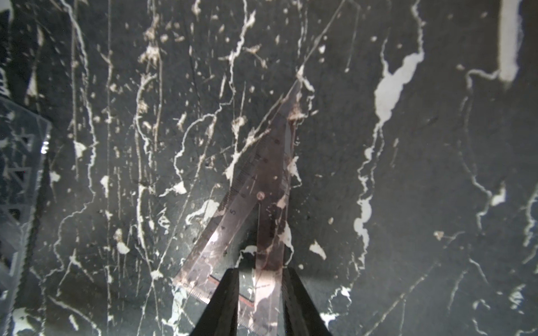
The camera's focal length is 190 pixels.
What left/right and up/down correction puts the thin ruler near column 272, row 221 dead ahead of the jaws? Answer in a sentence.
Correction is 0.0 inches right and 0.8 inches up.
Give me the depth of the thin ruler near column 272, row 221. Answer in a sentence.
It's 3.9 inches away.
